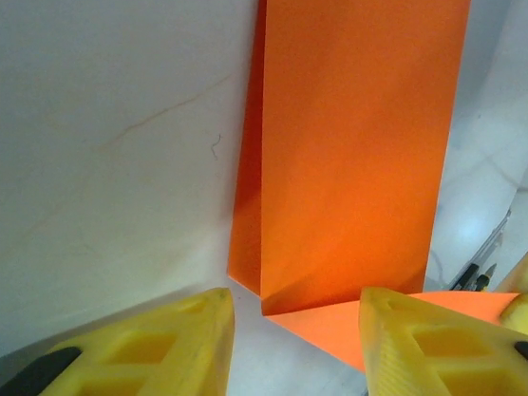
Judging by the wrist camera, the tool tip reaches alignment with the orange paper sheet seen at 362,21 by moving up.
In the photo, the orange paper sheet seen at 362,21 is found to the right of the gripper.
In the gripper's forward direction, the gap from the tips to the orange paper sheet seen at 362,21 measures four centimetres.
